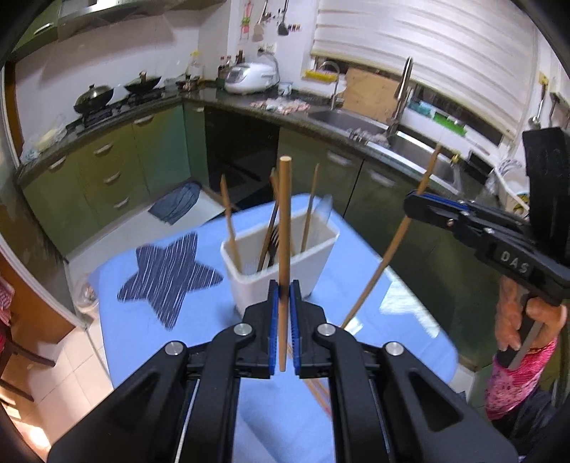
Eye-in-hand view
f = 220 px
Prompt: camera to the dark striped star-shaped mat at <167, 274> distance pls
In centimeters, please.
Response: 38.2cm

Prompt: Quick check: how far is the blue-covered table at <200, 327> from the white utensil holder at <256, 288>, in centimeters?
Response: 16.4cm

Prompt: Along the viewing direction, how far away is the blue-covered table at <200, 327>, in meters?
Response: 0.323m

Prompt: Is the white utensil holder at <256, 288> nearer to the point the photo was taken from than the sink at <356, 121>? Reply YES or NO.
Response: YES

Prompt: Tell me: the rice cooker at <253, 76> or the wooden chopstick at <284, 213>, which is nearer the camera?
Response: The wooden chopstick

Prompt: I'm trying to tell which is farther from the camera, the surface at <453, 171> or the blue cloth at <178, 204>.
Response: The blue cloth at <178, 204>

